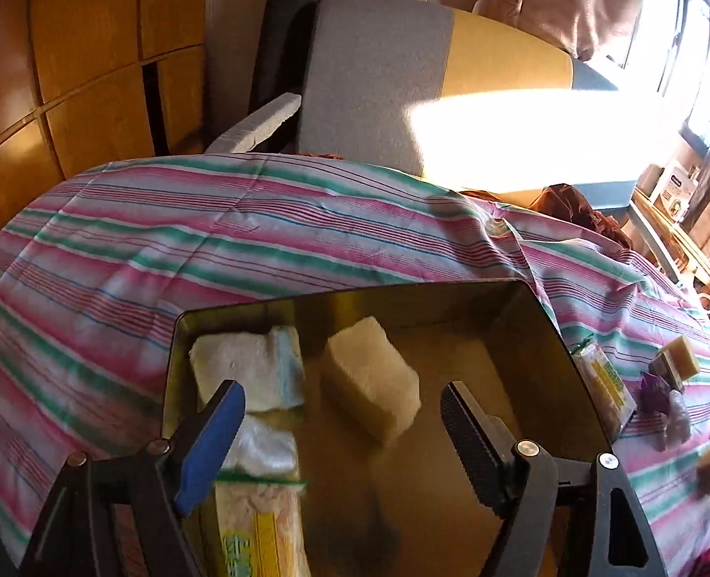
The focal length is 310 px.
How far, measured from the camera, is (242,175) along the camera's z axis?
374 mm

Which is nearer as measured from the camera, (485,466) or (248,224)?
(485,466)

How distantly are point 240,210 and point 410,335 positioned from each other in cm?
23.6

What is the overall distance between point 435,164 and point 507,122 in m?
0.260

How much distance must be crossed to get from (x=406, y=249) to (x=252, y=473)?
255mm

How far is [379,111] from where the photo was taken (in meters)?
0.759

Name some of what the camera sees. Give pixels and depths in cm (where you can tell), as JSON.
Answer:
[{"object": "striped cloth", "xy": [143, 250], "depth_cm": 28.1}, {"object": "wrapped biscuit packet", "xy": [606, 386]}, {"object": "yellow-labelled snack packet", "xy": [258, 542], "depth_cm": 11.7}, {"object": "pale yellow sponge block", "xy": [369, 381], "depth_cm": 16.4}, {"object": "folded white cloth", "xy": [243, 366], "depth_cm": 17.4}, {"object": "clear plastic packet", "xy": [263, 446]}]

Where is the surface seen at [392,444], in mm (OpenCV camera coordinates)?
(26, 106, 191)

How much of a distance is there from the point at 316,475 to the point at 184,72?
1.201 metres

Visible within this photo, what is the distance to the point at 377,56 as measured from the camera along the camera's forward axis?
663mm

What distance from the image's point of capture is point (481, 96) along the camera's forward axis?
67.9 centimetres

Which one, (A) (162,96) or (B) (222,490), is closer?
(B) (222,490)

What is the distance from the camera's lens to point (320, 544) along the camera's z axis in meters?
0.141

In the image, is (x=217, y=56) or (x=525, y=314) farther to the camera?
(x=217, y=56)

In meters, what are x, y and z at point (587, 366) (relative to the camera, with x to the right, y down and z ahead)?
(0.225, 0.072, 0.229)

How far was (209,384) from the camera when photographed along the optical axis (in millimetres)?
168

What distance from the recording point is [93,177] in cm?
37.9

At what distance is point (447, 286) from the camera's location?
8.94 inches
